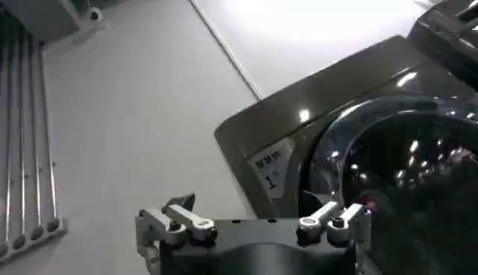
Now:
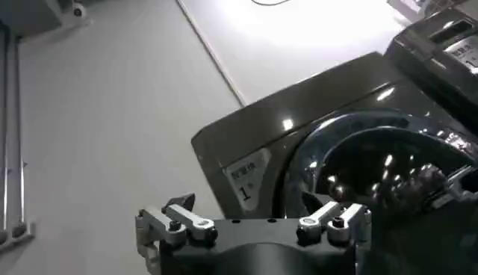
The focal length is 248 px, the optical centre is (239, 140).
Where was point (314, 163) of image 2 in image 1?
[337, 151]
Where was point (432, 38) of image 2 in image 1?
[459, 17]
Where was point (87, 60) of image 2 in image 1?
[105, 61]
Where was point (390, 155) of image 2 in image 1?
[416, 141]
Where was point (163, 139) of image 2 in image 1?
[181, 135]
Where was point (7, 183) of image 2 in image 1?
[39, 181]
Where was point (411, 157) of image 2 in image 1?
[439, 141]
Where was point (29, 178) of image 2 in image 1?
[60, 176]
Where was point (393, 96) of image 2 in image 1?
[417, 79]
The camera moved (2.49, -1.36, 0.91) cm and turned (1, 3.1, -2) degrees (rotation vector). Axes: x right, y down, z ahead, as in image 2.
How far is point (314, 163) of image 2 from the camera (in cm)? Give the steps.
Same point in image 1: (337, 151)
Lens distortion: small
Corrected for the turn = (337, 151) rotated by (-1, -3.1, 2) degrees = (321, 158)
Parallax in x = 321 - 314 = 7 px, too small to triangulate
Depth ≈ 58.0 cm
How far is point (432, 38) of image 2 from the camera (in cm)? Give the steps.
Same point in image 1: (459, 17)
Lens distortion: small
Corrected for the turn = (459, 17) rotated by (-1, -3.1, 2) degrees = (438, 35)
Parallax in x = 438 - 432 = 6 px, too small to triangulate
Depth ≈ 77.7 cm
